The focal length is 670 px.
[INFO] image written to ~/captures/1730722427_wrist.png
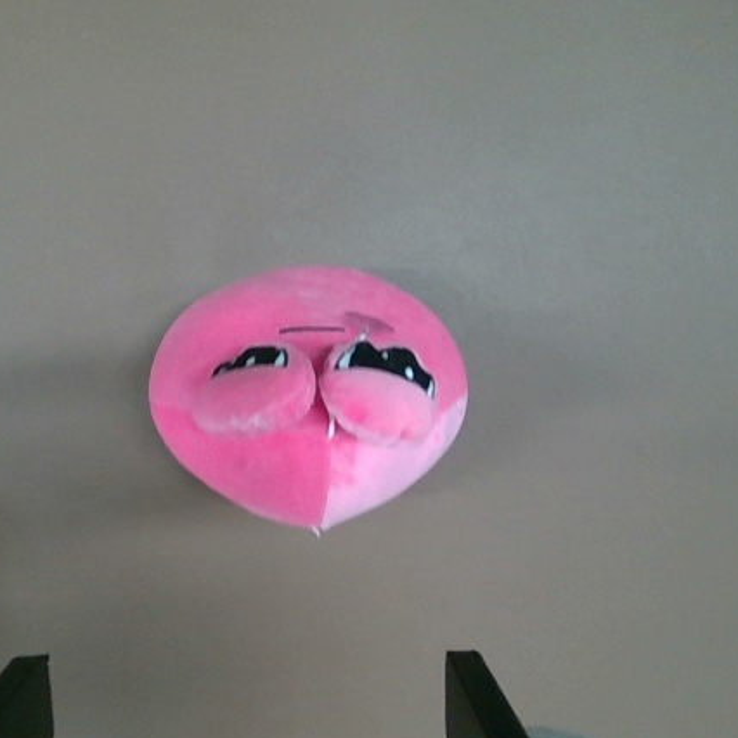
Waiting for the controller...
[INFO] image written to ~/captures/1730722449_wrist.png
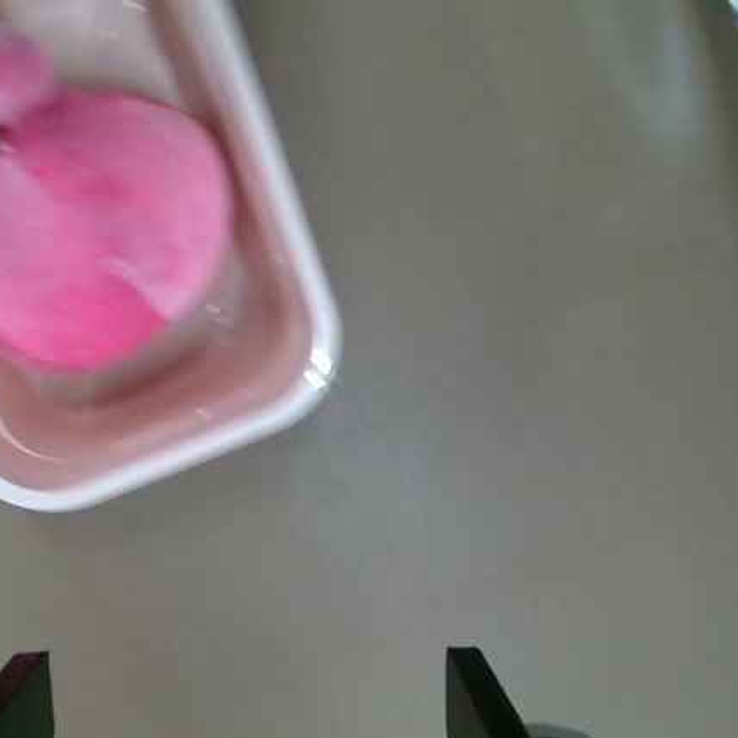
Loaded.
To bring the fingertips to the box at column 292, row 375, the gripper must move 1.2 cm right, 5.7 cm up and 25.5 cm forward.
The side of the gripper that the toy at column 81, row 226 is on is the left.
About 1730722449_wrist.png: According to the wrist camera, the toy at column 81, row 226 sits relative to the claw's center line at 13.8 cm up.
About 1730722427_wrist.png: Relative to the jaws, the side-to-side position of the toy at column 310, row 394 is 2.0 cm right.
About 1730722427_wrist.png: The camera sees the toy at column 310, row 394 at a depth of 30.0 cm.
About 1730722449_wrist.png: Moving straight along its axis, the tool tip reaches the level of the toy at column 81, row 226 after 20.4 cm.
